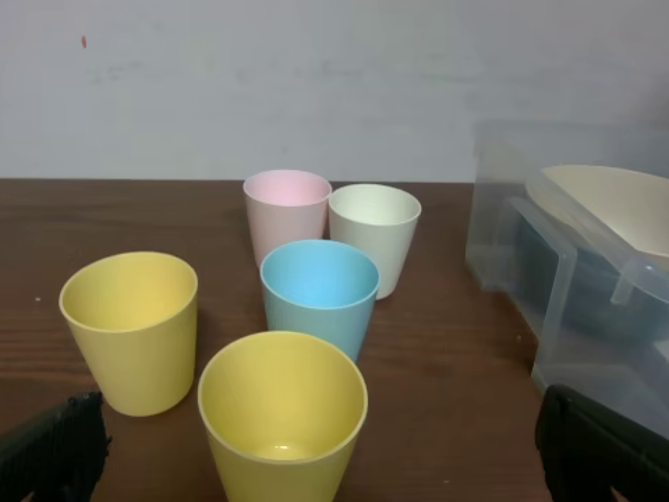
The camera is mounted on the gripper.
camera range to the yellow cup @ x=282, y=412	25.5 centimeters.
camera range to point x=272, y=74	52.6 centimeters.
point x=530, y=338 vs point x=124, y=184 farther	Point x=124, y=184.
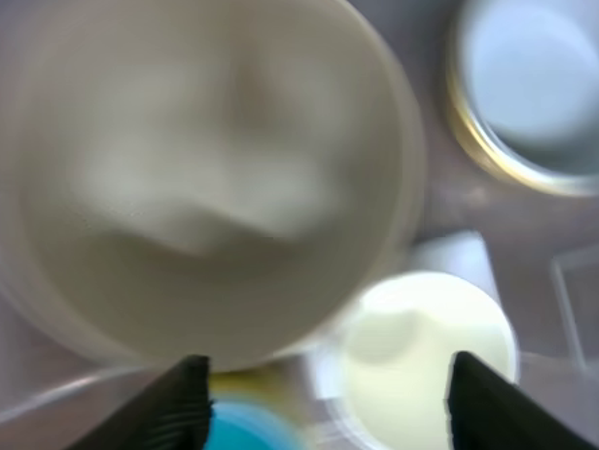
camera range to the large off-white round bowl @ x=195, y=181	24.4 centimeters.
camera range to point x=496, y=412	6.4 centimeters.
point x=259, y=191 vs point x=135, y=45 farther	Point x=259, y=191.
